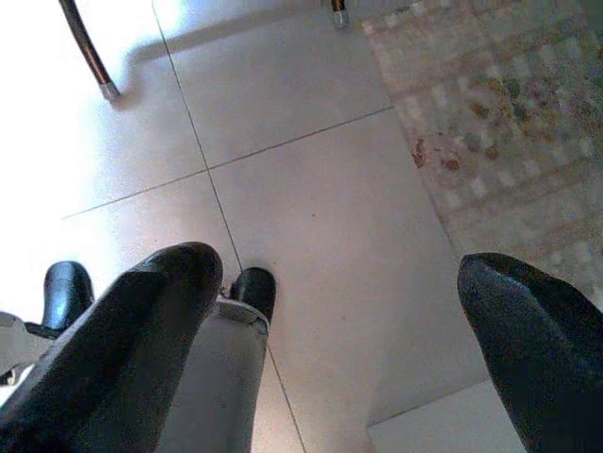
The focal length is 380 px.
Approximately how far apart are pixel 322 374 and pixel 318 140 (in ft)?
1.31

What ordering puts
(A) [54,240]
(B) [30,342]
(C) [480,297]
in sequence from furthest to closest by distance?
(A) [54,240] → (B) [30,342] → (C) [480,297]

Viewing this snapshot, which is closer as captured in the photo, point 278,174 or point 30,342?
point 30,342

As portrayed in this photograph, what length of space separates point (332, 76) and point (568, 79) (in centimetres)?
44.1

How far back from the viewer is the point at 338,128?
2.195ft

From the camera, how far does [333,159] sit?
2.180ft

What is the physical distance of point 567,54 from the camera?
707mm

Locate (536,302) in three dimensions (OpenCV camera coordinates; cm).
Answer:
(4.3, 1.5, 7.0)

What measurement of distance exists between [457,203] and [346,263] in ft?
0.74

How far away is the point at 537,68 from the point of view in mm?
702

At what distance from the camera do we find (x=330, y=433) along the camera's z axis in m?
0.64

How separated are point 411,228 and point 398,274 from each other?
0.270 ft

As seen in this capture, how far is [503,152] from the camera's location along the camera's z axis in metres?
0.69

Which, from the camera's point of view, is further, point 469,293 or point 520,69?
point 520,69

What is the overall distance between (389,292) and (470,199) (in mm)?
220

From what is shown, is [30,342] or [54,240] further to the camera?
[54,240]

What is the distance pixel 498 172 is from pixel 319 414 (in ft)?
1.73

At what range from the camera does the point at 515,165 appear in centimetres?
68.7

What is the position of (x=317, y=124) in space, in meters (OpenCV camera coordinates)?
(0.027, -0.173, 0.666)

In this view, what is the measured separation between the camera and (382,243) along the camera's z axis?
2.172 ft

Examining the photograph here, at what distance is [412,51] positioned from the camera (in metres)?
0.69

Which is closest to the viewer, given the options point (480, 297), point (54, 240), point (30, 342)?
point (480, 297)

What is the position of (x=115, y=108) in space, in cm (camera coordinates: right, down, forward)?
(-31.7, -19.6, 64.7)
